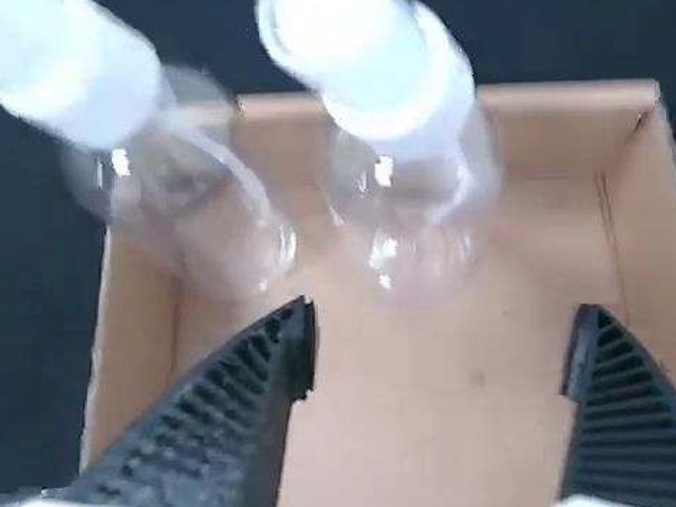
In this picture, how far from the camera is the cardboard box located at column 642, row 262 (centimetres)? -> Maybe 18.7 centimetres.
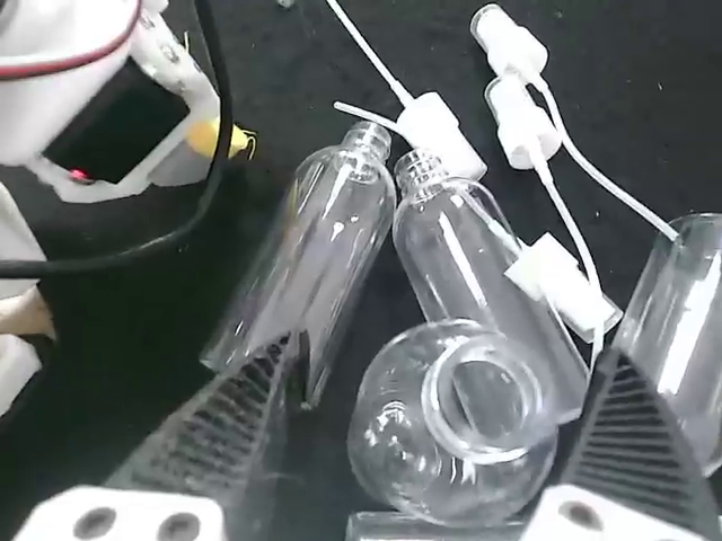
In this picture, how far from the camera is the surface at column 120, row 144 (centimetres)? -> Maybe 12.8 centimetres.
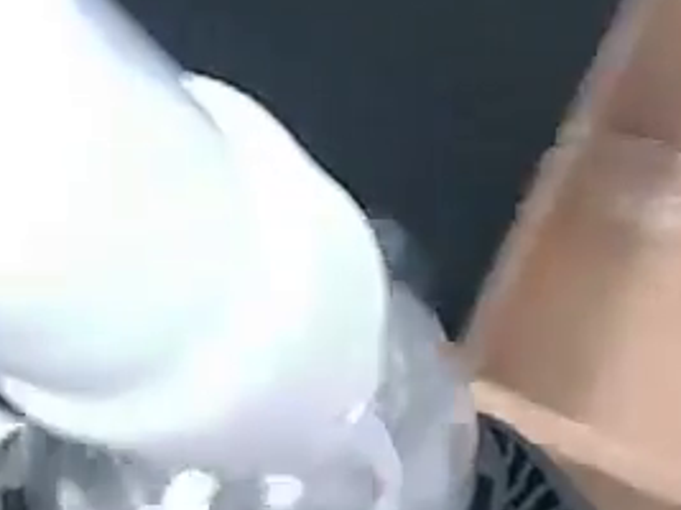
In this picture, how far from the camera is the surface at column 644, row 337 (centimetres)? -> Maybe 27.3 centimetres.
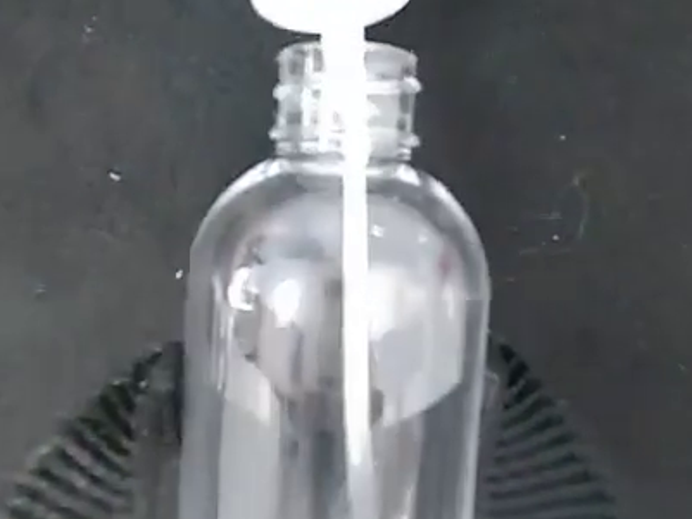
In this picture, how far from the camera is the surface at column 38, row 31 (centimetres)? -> Maybe 13.9 centimetres.
